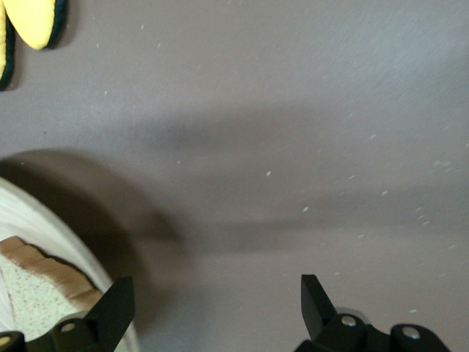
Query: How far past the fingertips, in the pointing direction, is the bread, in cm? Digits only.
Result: 3.5
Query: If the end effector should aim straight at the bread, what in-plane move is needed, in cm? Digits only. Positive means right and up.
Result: (-12.3, -2.5)
